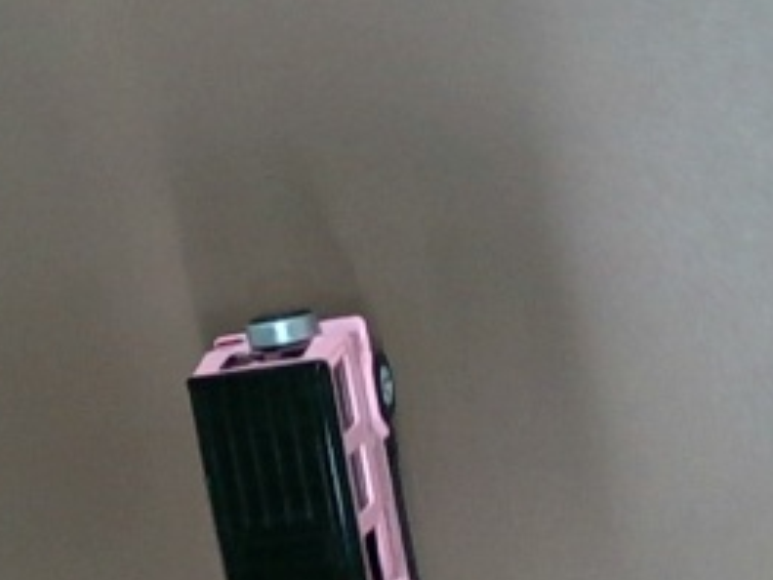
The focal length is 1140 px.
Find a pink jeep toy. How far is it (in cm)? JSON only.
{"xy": [294, 393], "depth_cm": 31.3}
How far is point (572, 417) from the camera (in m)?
0.353
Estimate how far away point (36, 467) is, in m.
0.395
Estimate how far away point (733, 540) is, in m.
0.347
